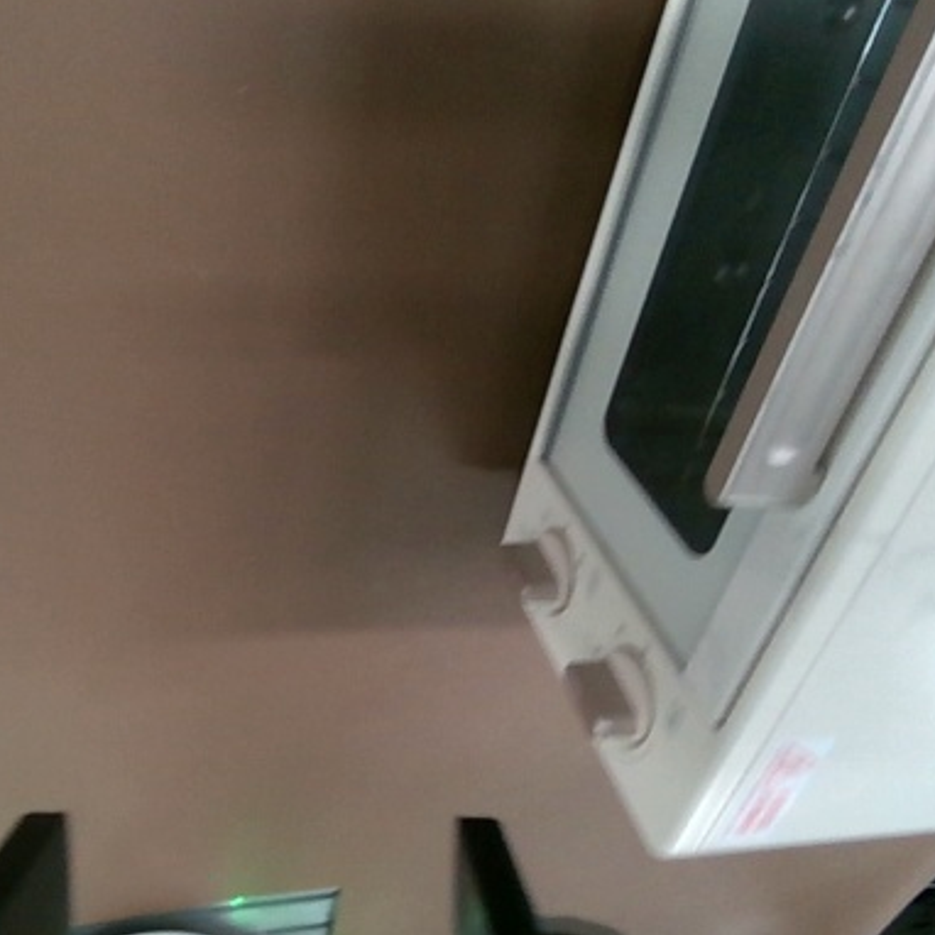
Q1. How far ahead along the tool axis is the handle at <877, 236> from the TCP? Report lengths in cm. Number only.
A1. 7.7

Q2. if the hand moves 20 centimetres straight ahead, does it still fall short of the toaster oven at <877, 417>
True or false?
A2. false

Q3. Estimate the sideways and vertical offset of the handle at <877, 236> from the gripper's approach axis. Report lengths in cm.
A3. right 13.5, then up 10.9

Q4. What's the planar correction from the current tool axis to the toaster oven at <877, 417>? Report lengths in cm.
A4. right 14.6, then up 6.7

